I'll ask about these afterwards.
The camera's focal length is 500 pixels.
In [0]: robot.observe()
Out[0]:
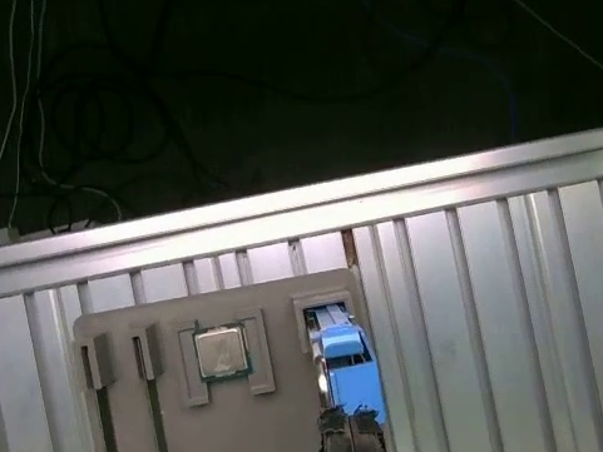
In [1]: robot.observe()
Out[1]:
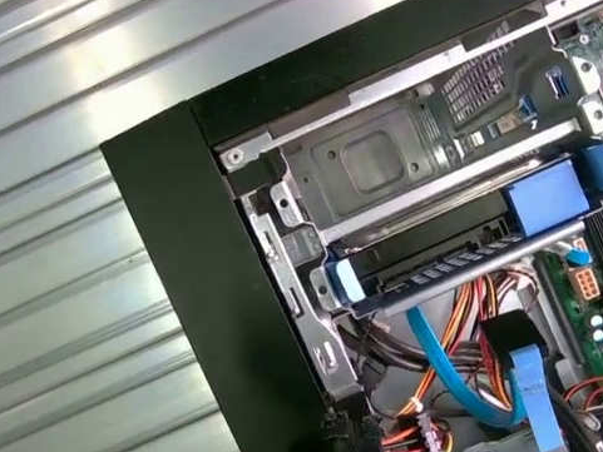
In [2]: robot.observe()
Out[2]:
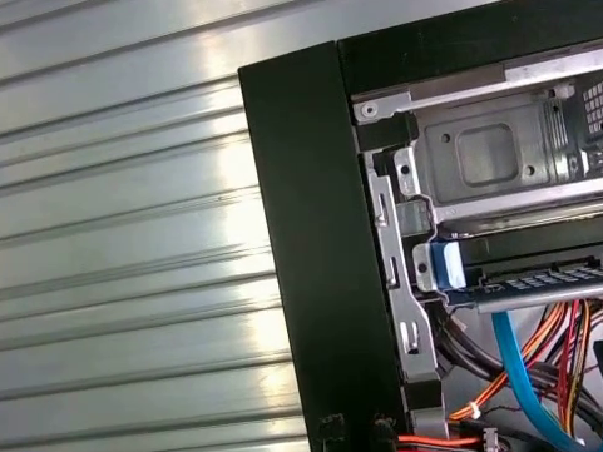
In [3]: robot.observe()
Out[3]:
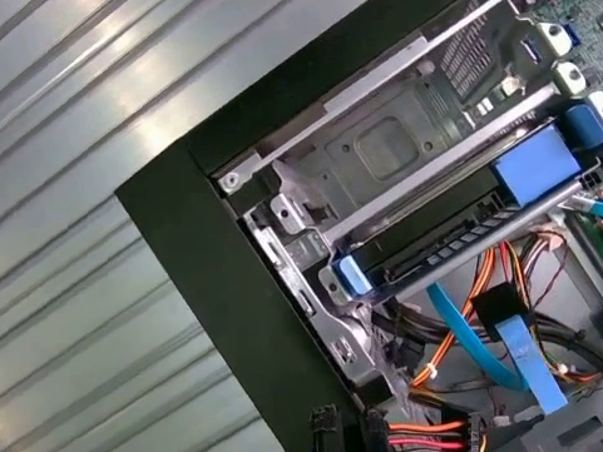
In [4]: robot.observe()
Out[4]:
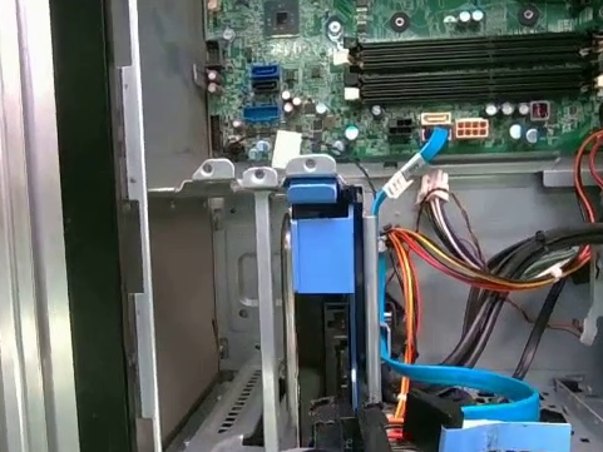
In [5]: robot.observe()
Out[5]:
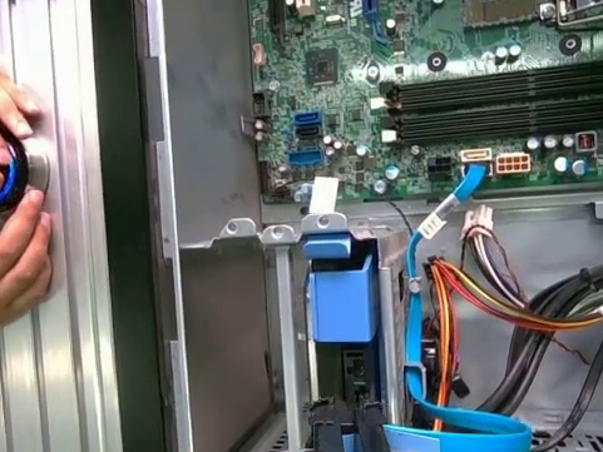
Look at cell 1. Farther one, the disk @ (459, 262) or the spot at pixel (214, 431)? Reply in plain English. The spot at pixel (214, 431) is the farther one.
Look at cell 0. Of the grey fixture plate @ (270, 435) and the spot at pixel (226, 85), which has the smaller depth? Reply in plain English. The grey fixture plate @ (270, 435) is nearer.
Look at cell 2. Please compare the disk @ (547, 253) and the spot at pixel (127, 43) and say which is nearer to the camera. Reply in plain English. That's the disk @ (547, 253).
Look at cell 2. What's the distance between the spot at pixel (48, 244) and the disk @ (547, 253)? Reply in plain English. Estimated: 35 cm.
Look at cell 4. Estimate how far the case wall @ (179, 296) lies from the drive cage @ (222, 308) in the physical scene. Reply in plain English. Best guess: 8 cm.
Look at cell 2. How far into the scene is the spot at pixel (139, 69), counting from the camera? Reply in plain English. Approximately 36 cm.
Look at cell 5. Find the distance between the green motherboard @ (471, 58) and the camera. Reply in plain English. Somewhere near 30 cm.
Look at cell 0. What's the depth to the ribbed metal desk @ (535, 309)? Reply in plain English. Estimated at 37 cm.
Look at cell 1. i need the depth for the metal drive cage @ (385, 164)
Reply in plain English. That's 34 cm.
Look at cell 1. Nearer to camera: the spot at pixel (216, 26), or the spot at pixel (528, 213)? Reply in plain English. The spot at pixel (528, 213), it seems.
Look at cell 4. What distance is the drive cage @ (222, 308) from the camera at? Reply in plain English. 34 cm, roughly.
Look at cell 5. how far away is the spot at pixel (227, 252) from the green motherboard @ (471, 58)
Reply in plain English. About 19 cm apart.
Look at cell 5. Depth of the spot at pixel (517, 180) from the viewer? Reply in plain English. Somewhere near 29 cm.
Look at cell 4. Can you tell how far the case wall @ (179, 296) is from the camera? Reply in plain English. Somewhere near 26 cm.
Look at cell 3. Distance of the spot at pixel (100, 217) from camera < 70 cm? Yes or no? yes
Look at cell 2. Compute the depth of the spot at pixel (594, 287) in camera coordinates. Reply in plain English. Maybe 18 cm.
